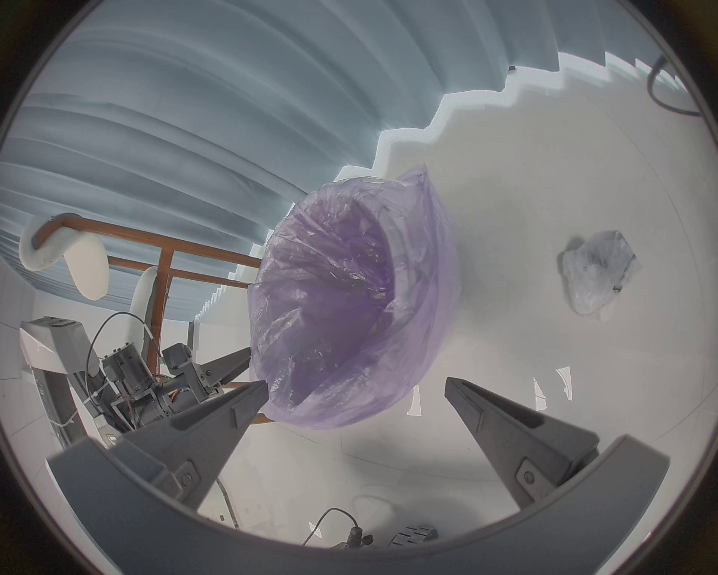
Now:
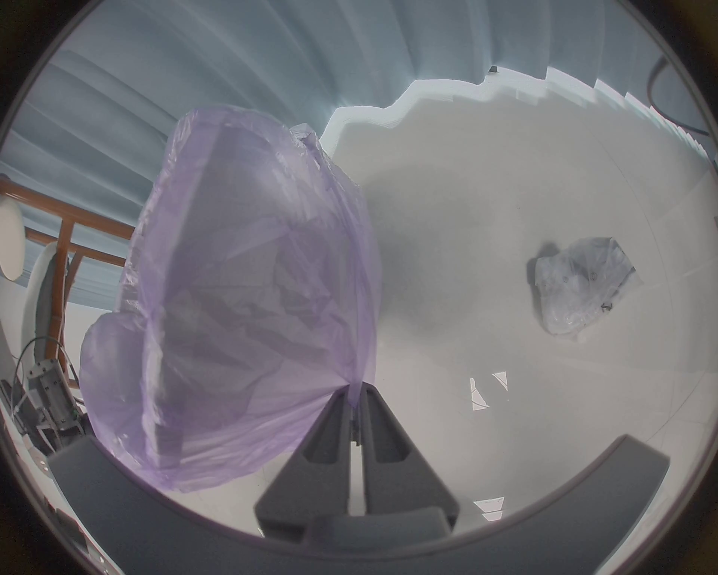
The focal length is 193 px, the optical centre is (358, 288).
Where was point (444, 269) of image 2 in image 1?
[490, 267]
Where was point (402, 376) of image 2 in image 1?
[461, 353]
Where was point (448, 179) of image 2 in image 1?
[487, 190]
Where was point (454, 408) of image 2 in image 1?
[503, 379]
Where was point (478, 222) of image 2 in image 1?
[515, 225]
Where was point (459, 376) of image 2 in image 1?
[506, 352]
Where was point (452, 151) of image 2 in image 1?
[488, 162]
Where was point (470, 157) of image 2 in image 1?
[504, 165]
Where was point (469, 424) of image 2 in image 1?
[514, 393]
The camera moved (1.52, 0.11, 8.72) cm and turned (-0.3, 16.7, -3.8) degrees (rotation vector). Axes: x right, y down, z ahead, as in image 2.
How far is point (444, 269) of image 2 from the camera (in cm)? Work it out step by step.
In image 1: (490, 267)
Lens distortion: too large to triangulate
Depth ≈ 24.1 cm
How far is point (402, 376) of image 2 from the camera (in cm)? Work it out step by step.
In image 1: (461, 353)
Lens distortion: too large to triangulate
Depth ≈ 23.4 cm
